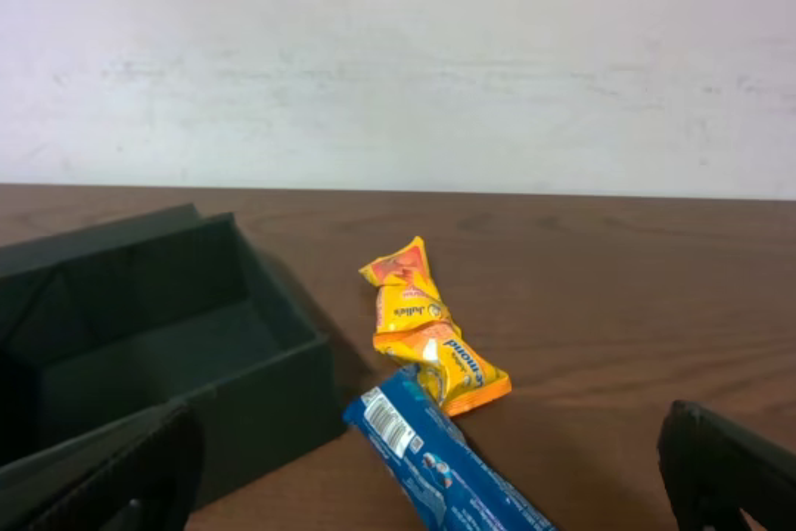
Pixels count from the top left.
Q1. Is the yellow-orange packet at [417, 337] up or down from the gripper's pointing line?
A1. down

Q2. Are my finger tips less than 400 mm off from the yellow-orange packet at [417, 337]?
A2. yes

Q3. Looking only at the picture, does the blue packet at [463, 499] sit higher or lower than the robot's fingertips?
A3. lower

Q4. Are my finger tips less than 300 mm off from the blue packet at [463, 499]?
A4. yes

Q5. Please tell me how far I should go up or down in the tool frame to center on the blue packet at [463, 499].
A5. 117 mm down

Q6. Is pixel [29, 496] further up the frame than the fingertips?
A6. no

